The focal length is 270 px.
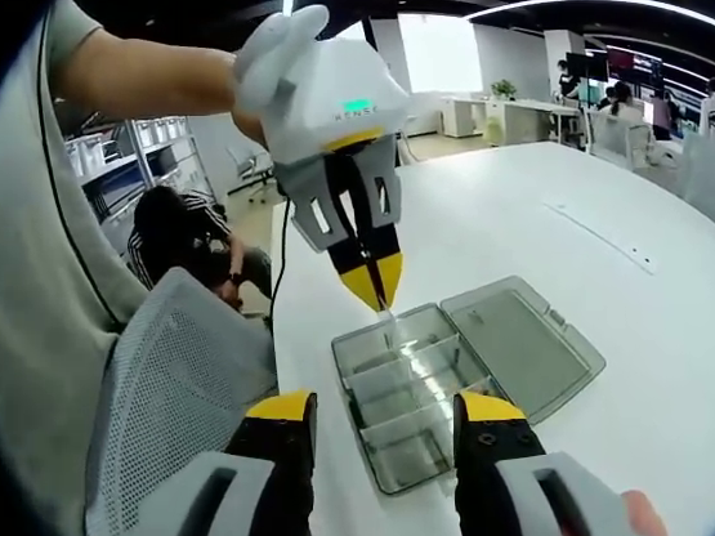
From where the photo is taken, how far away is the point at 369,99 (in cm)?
9.7

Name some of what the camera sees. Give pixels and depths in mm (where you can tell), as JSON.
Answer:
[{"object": "grey mesh fabric", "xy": [174, 385]}, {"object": "box", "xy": [425, 392], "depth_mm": 243}, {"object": "pale clear strip", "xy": [387, 315]}]

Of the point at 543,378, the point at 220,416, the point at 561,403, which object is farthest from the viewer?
the point at 220,416

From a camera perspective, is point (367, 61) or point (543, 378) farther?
point (543, 378)

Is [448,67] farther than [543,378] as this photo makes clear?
Yes

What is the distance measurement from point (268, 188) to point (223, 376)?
393.2 centimetres

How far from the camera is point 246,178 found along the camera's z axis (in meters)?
3.580

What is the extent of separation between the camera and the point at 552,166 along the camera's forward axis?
0.659m

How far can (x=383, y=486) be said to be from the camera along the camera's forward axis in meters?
0.176

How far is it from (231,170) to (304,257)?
4.180 metres

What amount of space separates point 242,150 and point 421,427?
14.323 feet

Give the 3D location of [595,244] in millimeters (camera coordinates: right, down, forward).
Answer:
(419, -45, 342)

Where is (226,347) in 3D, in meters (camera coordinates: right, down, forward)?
(-0.161, 0.095, 0.292)

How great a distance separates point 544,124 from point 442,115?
186.5cm

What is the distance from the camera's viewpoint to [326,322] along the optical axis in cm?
35.7

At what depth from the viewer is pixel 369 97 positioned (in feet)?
0.318

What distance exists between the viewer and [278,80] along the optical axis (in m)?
0.090

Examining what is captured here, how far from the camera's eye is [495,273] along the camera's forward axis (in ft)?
1.162
